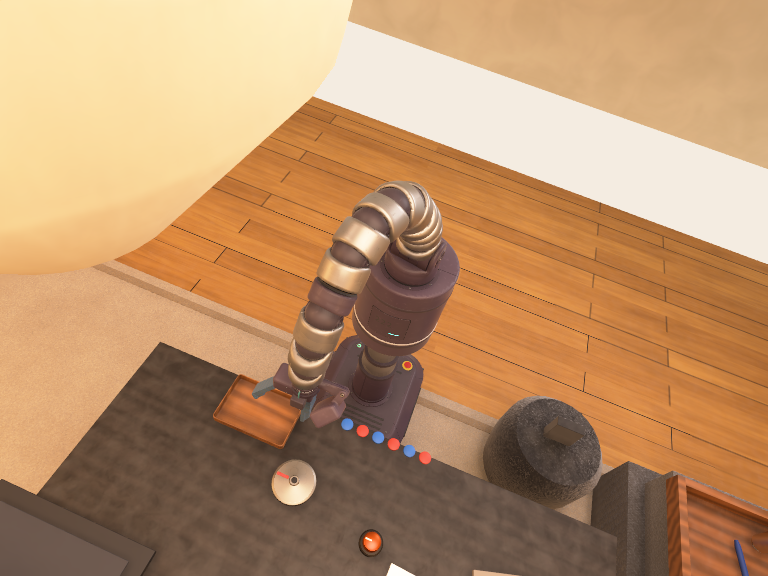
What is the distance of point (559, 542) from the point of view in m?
1.32

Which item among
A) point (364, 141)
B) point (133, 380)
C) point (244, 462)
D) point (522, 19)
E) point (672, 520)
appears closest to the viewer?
point (244, 462)

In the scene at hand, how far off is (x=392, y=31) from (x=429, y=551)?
15.098 ft

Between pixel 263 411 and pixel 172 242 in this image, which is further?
pixel 172 242

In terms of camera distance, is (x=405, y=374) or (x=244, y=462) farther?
(x=405, y=374)

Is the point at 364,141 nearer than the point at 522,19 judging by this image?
Yes

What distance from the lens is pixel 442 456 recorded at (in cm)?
216.8

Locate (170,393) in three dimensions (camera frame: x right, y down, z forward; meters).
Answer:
(-0.625, 0.309, 1.386)

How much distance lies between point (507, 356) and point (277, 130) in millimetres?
2255

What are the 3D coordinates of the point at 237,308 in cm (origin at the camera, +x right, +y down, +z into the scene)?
(-76.4, 10.7, 246.9)

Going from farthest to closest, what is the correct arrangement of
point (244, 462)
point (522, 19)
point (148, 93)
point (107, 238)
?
point (522, 19), point (244, 462), point (107, 238), point (148, 93)

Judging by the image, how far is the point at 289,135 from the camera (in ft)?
11.20

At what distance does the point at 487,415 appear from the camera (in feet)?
7.65

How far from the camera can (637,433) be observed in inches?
95.71

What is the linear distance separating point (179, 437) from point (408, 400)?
3.444ft

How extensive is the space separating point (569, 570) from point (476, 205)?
2428 mm

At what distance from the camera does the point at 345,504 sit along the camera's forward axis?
50.62 inches

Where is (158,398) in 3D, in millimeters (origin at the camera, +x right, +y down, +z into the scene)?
(-653, 320, 1371)

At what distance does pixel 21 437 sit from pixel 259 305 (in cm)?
112.3

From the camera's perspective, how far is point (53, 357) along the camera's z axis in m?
2.13

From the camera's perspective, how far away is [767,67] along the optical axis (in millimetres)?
3778

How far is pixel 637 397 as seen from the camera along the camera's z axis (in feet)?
8.41

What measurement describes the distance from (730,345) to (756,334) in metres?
0.26
